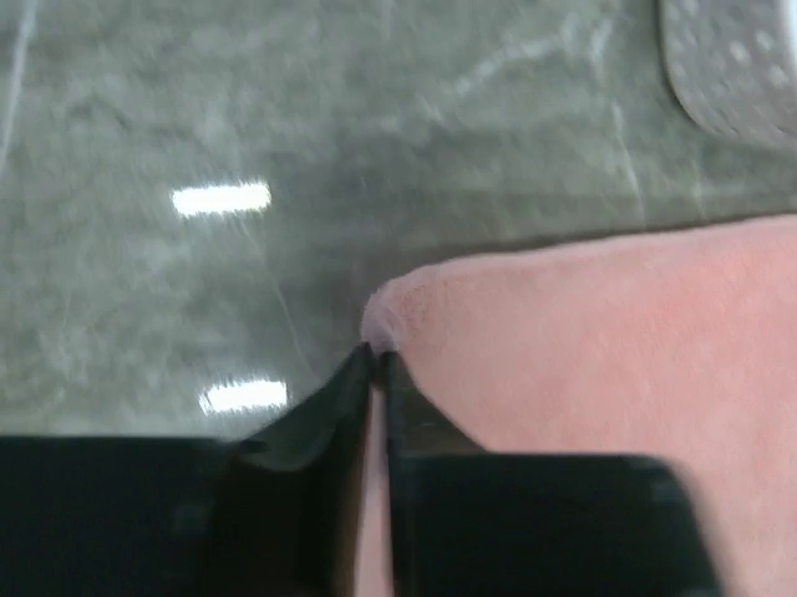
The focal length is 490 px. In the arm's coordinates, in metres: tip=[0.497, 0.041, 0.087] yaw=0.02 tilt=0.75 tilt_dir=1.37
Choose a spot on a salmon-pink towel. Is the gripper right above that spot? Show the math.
Salmon-pink towel: at (651, 345)
Spot straight below the gripper: (354, 317)
Offset right in the picture ≈ 0.151 m
Offset up in the picture ≈ -0.018 m
Picture right, in the arm's axes = (cos(yaw), sin(yaw)) = (cos(0.02), sin(0.02)) = (1.000, 0.020)
Picture up, in the arm's axes = (-sin(yaw), cos(yaw)) = (-0.020, 1.000)
Move = offset right · picture right + offset up · picture up = 0.151 · (1.000, 0.020) + (-0.018) · (-0.020, 1.000) = (0.151, -0.015) m
Target = tip + move = (0.497, 0.041) + (0.151, -0.015) = (0.648, 0.026) m
Distance to move = √(0.151² + (-0.015)²) = 0.152 m
Lined up (within 0.02 m)? 0.152 ≥ 0.02, so no
